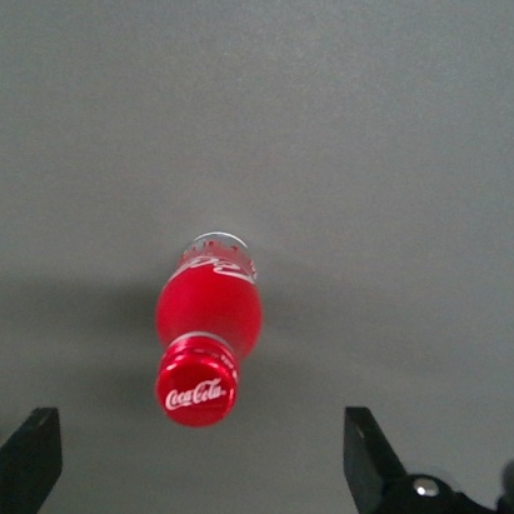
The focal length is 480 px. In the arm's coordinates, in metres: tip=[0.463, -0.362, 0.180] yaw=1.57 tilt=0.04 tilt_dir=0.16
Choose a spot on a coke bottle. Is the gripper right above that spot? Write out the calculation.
Coke bottle: at (206, 328)
Going straight down, the gripper lands at: (196, 416)
Error right in the image ≈ 0.003 m
Error up in the image ≈ 0.020 m
Image right, in the arm's axes = (cos(yaw), sin(yaw)) = (cos(1.57), sin(1.57)) = (0.001, 1.000)
Image up, in the arm's axes = (-sin(yaw), cos(yaw)) = (-1.000, 0.001)
Move = error right × image right + error up × image up = 0.003 × (0.001, 1.000) + 0.020 × (-1.000, 0.001) = (-0.020, 0.003) m
Goal = tip + move = (0.463, -0.362) + (-0.020, 0.003) = (0.443, -0.359) m
Length of the move = √((-0.020)² + 0.003²) = 0.02022 m
Lined up (within 0.02 m)? 0.02022 ≥ 0.02, so no
